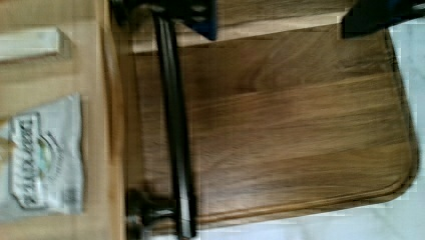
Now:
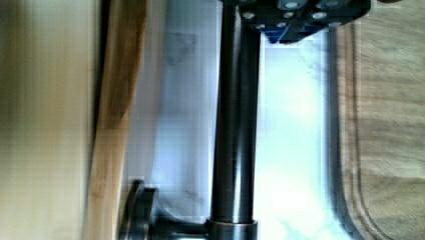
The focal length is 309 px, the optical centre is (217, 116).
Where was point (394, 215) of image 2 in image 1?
hidden
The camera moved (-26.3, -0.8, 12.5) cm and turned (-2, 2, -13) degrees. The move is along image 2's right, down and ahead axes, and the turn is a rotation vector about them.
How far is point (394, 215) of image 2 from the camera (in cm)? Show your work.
Match in image 1: hidden, so can't triangulate
Estimated depth ~ 22.4 cm
